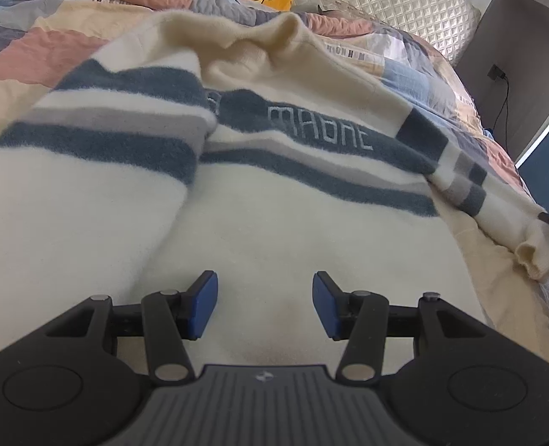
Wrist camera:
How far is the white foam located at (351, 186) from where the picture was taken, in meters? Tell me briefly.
I can't tell, because I don't see any white foam.

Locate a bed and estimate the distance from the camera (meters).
(13, 53), 0.282 m

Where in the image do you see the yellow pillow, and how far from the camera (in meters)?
I don't see a yellow pillow.

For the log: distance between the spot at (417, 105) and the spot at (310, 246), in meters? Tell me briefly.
I'd say 0.746 m.

